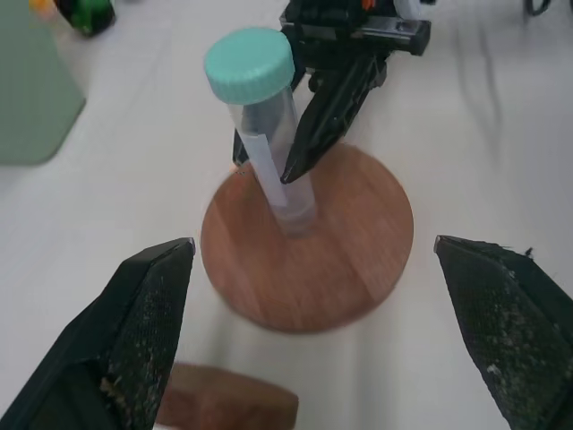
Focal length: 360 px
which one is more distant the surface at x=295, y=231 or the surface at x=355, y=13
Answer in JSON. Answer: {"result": "surface at x=295, y=231"}
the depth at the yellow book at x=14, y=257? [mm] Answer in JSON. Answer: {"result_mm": null}
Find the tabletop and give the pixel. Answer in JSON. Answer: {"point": [501, 134]}
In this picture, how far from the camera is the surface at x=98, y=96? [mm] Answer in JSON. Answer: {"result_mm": 359}
